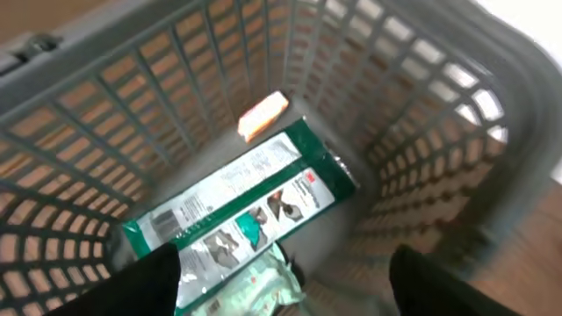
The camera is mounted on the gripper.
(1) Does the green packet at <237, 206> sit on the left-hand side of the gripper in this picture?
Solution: yep
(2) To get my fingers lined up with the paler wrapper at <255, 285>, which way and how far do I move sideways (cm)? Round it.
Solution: left 3 centimeters
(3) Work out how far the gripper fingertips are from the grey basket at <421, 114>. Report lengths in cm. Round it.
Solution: 27 centimeters
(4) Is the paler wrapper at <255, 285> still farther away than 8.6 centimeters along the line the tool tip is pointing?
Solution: yep
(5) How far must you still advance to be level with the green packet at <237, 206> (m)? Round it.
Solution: 0.25 meters
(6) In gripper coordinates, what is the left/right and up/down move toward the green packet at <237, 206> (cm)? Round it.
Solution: left 6 centimeters, down 16 centimeters
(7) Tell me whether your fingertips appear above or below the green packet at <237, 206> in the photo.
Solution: below
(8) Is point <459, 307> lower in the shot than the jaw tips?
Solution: yep
